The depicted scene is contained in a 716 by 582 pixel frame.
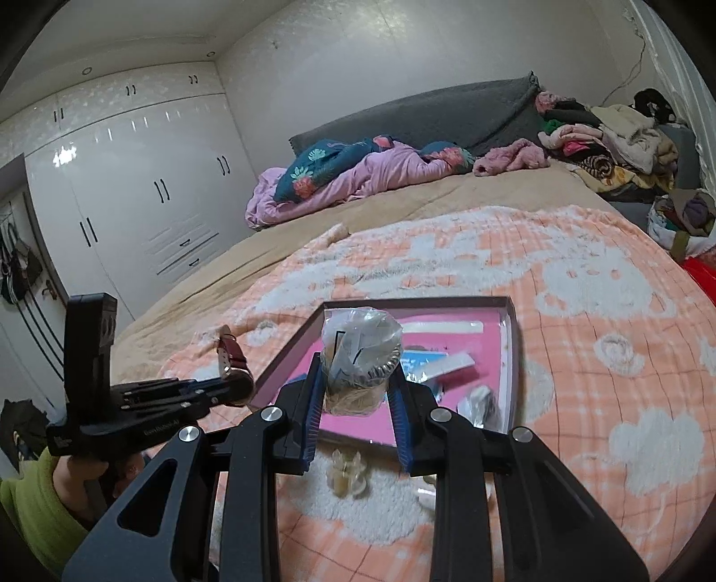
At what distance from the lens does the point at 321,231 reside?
1.135m

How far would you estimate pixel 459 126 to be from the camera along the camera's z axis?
1606mm

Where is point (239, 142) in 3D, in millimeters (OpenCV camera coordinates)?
(-1310, -1713, 2563)

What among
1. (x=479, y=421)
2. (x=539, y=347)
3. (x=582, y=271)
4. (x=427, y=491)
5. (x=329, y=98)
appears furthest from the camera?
(x=329, y=98)

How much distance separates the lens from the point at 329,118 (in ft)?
6.983

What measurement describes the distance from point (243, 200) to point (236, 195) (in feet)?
0.343

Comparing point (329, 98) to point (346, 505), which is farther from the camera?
point (329, 98)

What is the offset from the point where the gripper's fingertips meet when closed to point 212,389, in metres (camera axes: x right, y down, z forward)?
(-0.114, 0.039, 0.057)

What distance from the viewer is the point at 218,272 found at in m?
1.147

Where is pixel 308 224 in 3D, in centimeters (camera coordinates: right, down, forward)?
(-24.4, -36.1, 137.0)

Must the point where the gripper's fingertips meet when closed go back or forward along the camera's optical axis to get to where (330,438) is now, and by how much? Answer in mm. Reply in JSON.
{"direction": "forward", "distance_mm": 120}

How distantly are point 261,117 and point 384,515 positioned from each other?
3.181 metres

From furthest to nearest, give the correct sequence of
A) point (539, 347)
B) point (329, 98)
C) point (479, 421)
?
point (329, 98) → point (539, 347) → point (479, 421)

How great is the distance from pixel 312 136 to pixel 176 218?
4.680 ft

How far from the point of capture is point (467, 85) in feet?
4.889

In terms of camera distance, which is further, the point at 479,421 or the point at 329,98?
the point at 329,98

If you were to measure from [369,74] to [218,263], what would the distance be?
1.941 m

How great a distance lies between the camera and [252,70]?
206.1 cm

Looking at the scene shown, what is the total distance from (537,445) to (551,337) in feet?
0.959

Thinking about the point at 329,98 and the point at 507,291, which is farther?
the point at 329,98

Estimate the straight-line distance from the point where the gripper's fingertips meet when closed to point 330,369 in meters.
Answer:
0.027

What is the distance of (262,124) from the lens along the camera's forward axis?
2398 mm

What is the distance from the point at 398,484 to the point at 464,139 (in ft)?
6.741

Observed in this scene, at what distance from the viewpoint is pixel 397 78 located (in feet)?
5.594

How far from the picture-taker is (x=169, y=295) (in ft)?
3.801

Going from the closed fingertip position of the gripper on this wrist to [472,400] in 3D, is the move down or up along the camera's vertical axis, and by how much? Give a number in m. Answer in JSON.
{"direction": "down", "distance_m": 0.063}

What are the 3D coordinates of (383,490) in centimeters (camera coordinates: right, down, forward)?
(2.6, 18.4, 21.0)
